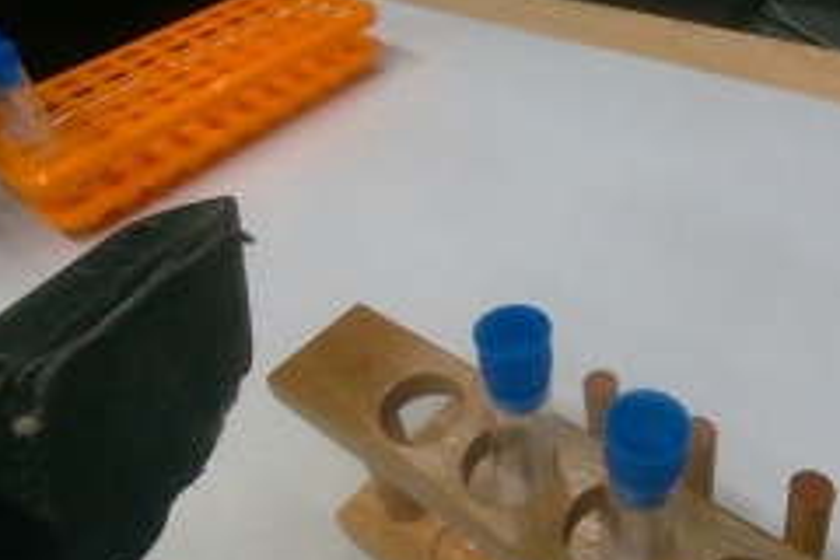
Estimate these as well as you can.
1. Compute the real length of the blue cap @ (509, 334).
0.9 inches.
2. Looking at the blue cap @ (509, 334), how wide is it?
0.6 inches.
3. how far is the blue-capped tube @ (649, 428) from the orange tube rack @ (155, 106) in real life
15.6 inches.
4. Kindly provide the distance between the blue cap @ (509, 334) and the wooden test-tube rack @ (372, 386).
2.5 inches.
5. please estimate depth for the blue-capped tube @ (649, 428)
5.5 inches.
